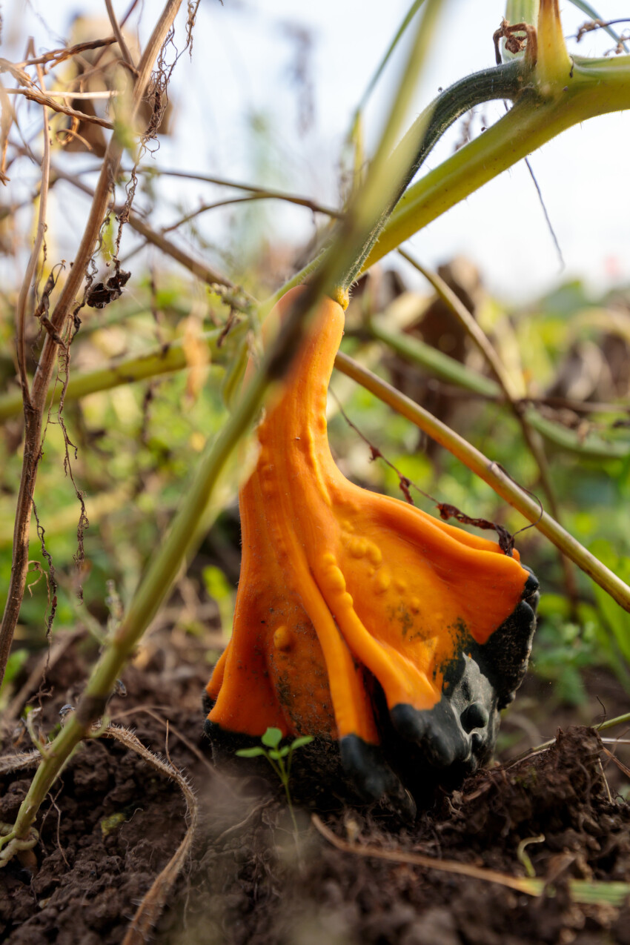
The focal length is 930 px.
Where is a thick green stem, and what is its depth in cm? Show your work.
Position in the image: (433, 133)
Edge pixels: (343, 284), (511, 62)
Apparent size = sqrt((511 - 343)**2 + (284 - 62)**2) = 278 px
True size ~ 7.4 cm
Depth = focal length * true size / apparent size = 930 * 7.4 / 278 = 24.8 cm
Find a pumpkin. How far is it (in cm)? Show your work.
Position in the image: (362, 601)
Edge pixels: (264, 329), (433, 763)
Apparent size = sqrt((433 - 264)**2 + (763 - 329)**2) = 466 px
True size ~ 12.7 cm
Depth = focal length * true size / apparent size = 930 * 12.7 / 466 = 25.3 cm
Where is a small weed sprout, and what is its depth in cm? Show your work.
Position in the image: (278, 759)
Edge pixels: (268, 728), (296, 834)
Apparent size = sqrt((296 - 268)**2 + (834 - 728)**2) = 110 px
True size ~ 2.8 cm
Depth = focal length * true size / apparent size = 930 * 2.8 / 110 = 23.7 cm
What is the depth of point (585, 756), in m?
0.241
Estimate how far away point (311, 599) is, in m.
0.241
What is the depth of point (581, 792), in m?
0.237
